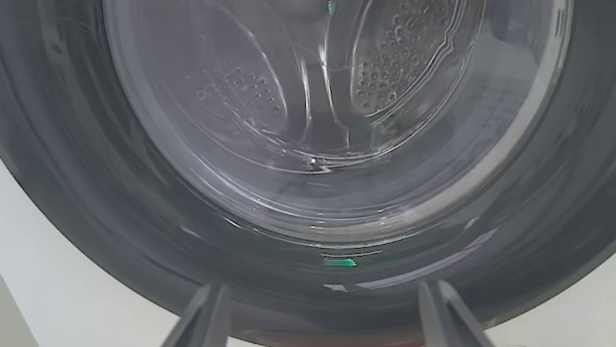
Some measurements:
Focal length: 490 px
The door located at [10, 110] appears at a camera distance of 0.317 m.
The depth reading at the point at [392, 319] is 0.387 m.
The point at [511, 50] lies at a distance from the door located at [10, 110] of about 0.345 m.
